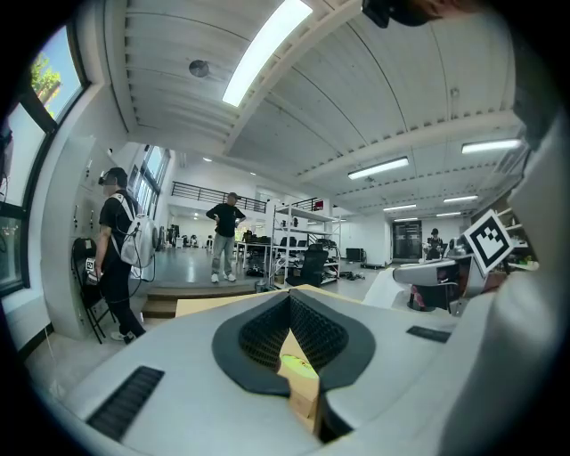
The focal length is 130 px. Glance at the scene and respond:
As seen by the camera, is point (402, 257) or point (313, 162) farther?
point (402, 257)

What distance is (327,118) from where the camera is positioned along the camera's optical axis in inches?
59.62

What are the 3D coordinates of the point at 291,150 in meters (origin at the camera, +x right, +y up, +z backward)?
(0.105, 1.419, -2.307)

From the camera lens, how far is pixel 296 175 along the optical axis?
3216 millimetres

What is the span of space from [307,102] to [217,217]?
2.24 metres

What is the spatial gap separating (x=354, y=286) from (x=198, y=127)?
15.350ft

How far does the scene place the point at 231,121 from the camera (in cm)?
162.5

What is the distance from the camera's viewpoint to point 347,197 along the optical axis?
425.7 centimetres

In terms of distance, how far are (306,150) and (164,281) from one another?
338.3 cm

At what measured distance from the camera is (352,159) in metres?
2.19

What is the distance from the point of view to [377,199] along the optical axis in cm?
418.1

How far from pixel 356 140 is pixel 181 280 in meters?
3.81

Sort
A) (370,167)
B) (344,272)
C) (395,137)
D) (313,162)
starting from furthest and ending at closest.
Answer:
(344,272) > (313,162) > (370,167) > (395,137)

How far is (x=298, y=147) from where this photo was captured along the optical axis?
87.46 inches

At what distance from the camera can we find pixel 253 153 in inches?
96.17

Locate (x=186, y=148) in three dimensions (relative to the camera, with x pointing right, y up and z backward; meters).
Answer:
(-1.686, 1.328, -1.793)

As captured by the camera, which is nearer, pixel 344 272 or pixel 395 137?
pixel 395 137

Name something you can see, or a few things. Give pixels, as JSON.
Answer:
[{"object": "box", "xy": [299, 379]}]
